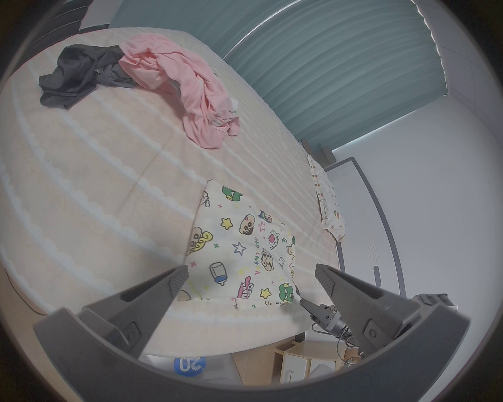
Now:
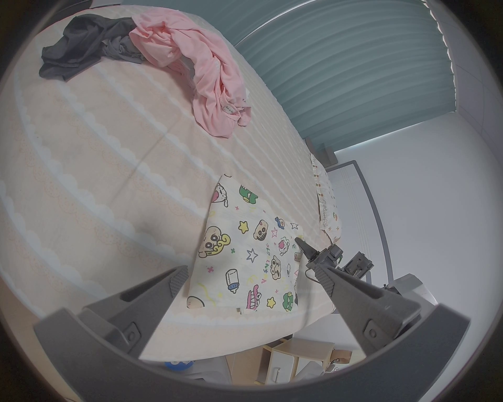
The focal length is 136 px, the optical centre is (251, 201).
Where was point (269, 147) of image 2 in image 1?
[262, 152]
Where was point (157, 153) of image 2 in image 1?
[154, 168]
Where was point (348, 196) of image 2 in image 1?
[349, 193]
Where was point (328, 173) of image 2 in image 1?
[327, 172]
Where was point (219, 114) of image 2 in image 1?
[207, 128]
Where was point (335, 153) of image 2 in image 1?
[333, 152]
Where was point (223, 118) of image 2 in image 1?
[211, 131]
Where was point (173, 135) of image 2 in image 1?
[167, 151]
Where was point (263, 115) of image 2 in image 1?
[254, 123]
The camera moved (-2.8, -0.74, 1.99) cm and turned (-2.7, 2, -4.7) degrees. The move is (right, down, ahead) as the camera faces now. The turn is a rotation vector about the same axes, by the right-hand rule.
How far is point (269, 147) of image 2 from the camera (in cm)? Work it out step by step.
Same point in image 1: (262, 152)
Lens distortion: small
Corrected for the turn = (262, 152) rotated by (2.7, -2, 4.7) degrees = (262, 146)
Parallax in x = 262 - 269 = -7 px, too small to triangulate
Depth: about 50.2 cm
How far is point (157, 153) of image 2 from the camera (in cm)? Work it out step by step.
Same point in image 1: (154, 168)
Lens distortion: too large to triangulate
Depth: about 17.2 cm
